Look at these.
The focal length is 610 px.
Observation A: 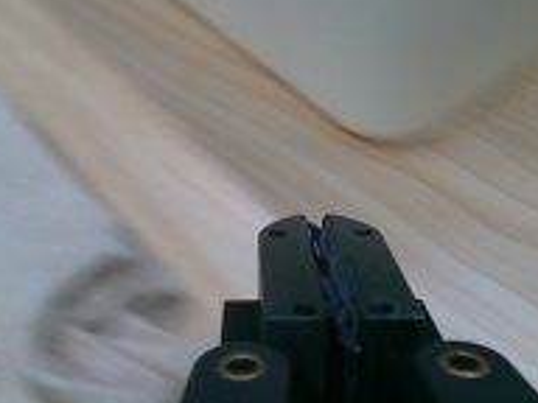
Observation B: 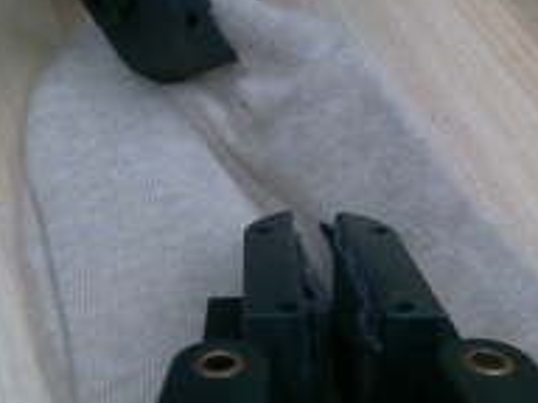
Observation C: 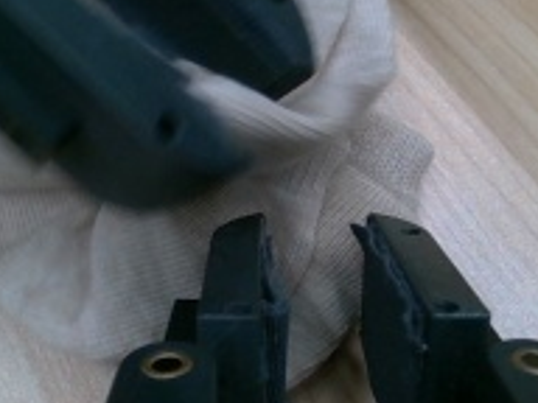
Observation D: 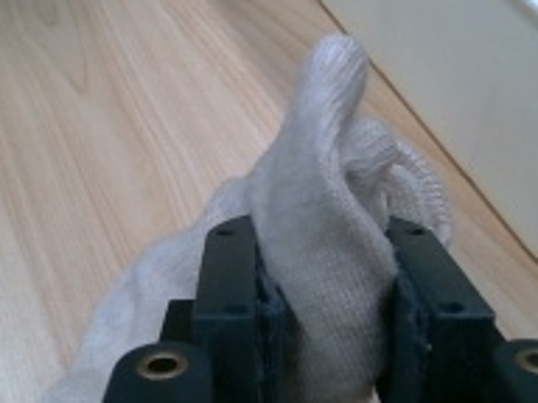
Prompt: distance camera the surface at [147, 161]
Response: Looks like 22.2cm.

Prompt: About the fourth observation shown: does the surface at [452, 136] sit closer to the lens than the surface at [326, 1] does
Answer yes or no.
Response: Yes.

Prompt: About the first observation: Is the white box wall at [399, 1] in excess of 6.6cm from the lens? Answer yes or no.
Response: Yes.

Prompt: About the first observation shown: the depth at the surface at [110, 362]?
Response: 15.8cm.

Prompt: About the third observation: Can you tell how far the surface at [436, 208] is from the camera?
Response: It's about 12.3cm away.

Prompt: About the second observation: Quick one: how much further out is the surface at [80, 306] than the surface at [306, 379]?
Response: The gap is 3.0cm.

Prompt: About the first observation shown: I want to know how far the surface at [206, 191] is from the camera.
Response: That's 19.3cm.

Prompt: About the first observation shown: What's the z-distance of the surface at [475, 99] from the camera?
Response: Roughly 20.0cm.

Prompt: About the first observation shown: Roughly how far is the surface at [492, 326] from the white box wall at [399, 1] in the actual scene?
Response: My estimate is 8.7cm.

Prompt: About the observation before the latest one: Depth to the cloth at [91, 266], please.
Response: About 10.4cm from the camera.

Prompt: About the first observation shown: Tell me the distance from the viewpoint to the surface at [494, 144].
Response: 20.0cm or so.

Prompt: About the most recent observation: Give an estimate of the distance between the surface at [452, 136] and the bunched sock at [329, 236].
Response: About 13.6cm.

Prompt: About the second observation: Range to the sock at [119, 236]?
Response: It's roughly 10.2cm from the lens.

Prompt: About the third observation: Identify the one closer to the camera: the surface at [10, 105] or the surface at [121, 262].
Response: The nearer one is the surface at [10, 105].

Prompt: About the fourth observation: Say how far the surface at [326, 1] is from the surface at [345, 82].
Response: About 18.3cm.

